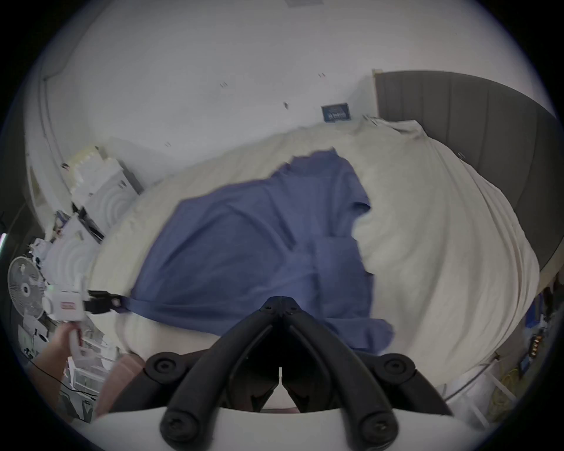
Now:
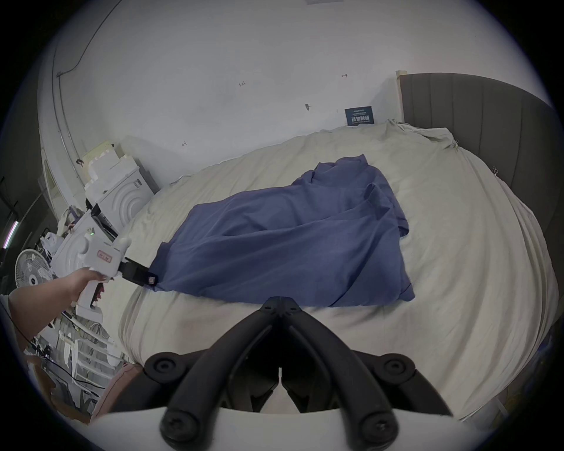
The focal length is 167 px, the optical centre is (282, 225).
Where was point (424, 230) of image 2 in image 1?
[386, 208]
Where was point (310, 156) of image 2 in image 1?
[287, 151]
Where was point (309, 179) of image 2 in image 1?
[284, 171]
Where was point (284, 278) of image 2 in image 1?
[262, 253]
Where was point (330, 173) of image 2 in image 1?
[303, 165]
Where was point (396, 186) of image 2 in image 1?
[362, 173]
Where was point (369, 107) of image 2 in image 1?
[345, 104]
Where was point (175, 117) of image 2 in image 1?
[159, 117]
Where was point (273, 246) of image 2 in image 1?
[252, 228]
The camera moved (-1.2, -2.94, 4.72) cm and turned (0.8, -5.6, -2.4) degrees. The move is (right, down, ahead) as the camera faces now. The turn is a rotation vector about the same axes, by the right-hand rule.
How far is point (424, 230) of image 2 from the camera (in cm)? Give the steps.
In image 1: (386, 208)
Lens distortion: too large to triangulate
Depth by eye ≈ 22.1 cm
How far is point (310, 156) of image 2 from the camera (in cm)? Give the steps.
In image 1: (287, 151)
Lens distortion: small
Corrected for the turn = (287, 151) rotated by (-0.8, 5.6, 2.4) degrees = (306, 154)
Shift in x = 306 - 310 = -4 px, too small to triangulate
Depth by eye ≈ 59.2 cm
